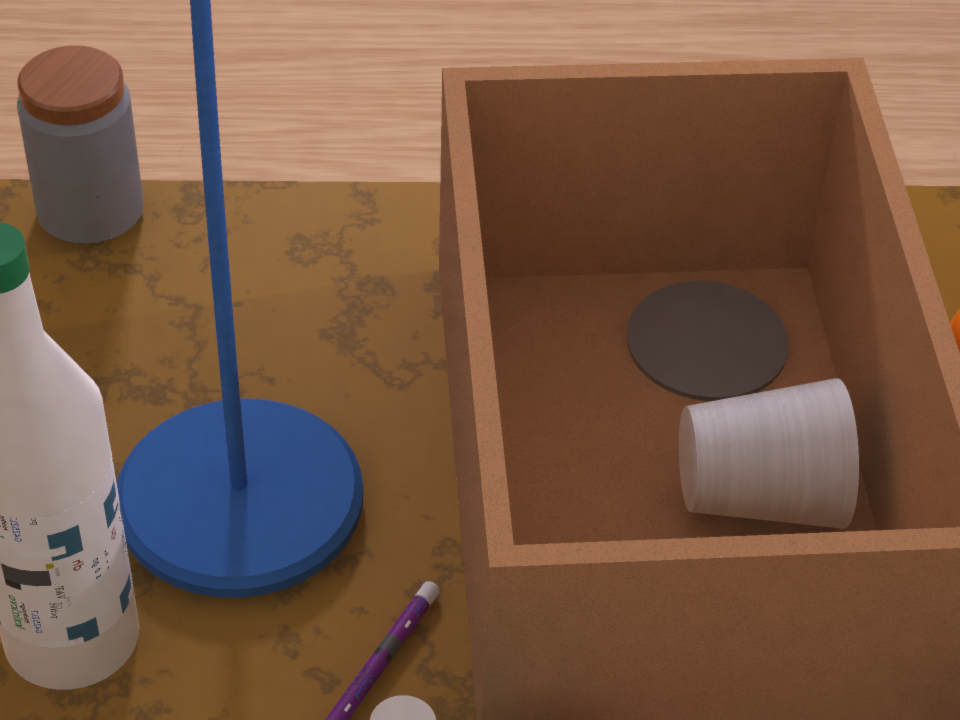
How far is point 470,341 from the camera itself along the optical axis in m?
1.058

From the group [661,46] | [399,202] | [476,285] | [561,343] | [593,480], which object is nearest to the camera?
[476,285]

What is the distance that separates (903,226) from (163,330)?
47.6 cm

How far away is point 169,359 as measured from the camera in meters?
1.275

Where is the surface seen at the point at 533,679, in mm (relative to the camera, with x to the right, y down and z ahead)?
(27, 164, 1027)

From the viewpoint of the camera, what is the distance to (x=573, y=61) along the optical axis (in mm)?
2466

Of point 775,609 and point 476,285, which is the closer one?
point 775,609

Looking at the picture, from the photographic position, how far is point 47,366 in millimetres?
957

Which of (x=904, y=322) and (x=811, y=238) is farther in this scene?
(x=811, y=238)

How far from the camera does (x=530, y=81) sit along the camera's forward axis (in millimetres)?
1211

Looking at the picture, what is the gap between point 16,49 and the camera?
2453 mm

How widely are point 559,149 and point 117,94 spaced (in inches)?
11.20

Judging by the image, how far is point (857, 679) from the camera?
1049 mm

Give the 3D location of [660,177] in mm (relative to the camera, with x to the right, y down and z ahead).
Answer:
(115, -116, 1276)

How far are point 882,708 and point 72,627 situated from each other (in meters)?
0.434

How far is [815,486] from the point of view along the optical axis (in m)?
1.136

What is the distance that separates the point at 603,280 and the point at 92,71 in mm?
359

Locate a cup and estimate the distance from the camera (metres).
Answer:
[773, 455], 1.134 metres
